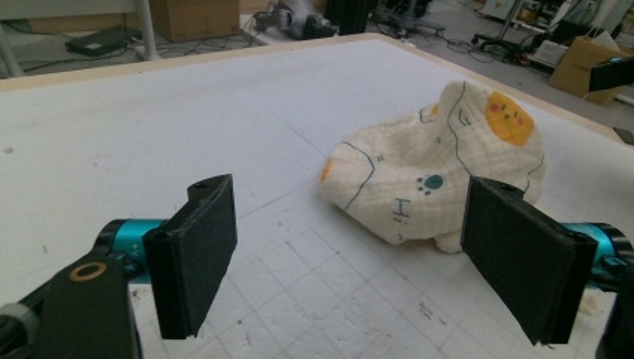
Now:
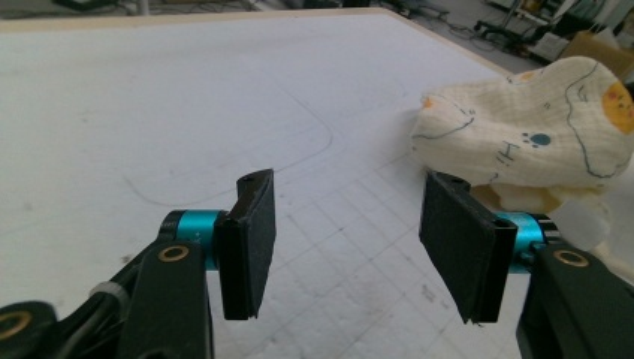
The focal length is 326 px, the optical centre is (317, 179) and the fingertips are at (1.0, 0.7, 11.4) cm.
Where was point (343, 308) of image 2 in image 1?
[341, 330]
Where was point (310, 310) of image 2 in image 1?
[309, 333]
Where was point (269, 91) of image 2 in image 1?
[267, 124]
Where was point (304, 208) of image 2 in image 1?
[301, 234]
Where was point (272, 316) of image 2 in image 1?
[273, 341]
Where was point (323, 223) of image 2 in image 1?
[321, 248]
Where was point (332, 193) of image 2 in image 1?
[328, 218]
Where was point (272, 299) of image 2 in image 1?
[273, 324]
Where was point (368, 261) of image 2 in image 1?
[365, 282]
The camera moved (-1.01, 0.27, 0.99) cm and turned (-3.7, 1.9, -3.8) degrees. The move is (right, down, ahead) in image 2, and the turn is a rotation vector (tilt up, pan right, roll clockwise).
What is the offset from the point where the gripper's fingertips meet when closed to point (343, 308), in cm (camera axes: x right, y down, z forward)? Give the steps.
Same point in image 1: (341, 330)
Lens distortion: small
Without the rotation = (341, 330) rotated by (3.7, -1.9, 3.8) degrees = (321, 306)
Disparity in x = 321 - 343 = -22 px
Pixels from centre = 321 - 317 = 4 px
Depth = (focal length * move right - pixels from centre * move ahead) / disparity = (326 * (-1.01) - 4 * 0.99) / (-22) = (-329.26 - 3.96) / (-22) = -333.22 / (-22) = 15.1 cm
Right of the camera = (x - centre x) * depth / focal length = (343 - 317) * 15.1 / 326 = 1.2 cm
Down from the camera = (y - centre y) * depth / focal length = (308 - 179) * 15.1 / 326 = 6.0 cm
Offset = (right, down, depth) - fingertips = (1.2, 6.0, 15.1) - (1.0, 0.7, 11.4) = (0.2, 5.3, 3.7) cm
Between the fingers? no
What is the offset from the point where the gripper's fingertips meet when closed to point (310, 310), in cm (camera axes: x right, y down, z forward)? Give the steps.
Same point in image 1: (309, 333)
Lens distortion: small
Without the rotation = (309, 333) rotated by (3.7, -1.9, 3.8) degrees = (289, 307)
Disparity in x = 289 - 310 = -21 px
Pixels from centre = 289 - 317 = -28 px
Depth = (focal length * move right - pixels from centre * move ahead) / disparity = (326 * (-1.01) - (-28) * 0.99) / (-21) = (-329.26 - (-27.72)) / (-21) = -301.54 / (-21) = 14.4 cm
Right of the camera = (x - centre x) * depth / focal length = (310 - 317) * 14.4 / 326 = -0.3 cm
Down from the camera = (y - centre y) * depth / focal length = (310 - 179) * 14.4 / 326 = 5.8 cm
Offset = (right, down, depth) - fingertips = (-0.3, 5.8, 14.4) - (1.0, 0.7, 11.4) = (-1.3, 5.1, 3.0) cm
Between the fingers? no
